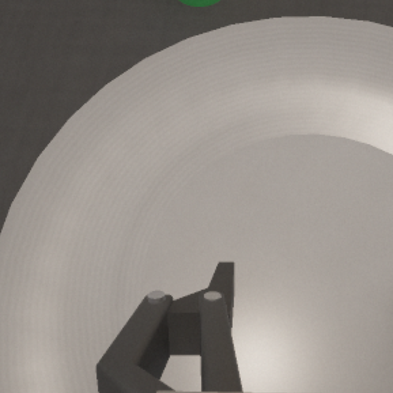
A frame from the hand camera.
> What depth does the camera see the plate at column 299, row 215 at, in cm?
15.7cm or so.
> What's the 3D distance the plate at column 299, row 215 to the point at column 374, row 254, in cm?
roughly 3.0cm
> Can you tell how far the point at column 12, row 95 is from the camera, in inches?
Its depth is about 7.7in.
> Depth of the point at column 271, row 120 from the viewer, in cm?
That's 17.1cm.
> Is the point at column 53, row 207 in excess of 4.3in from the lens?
Yes.
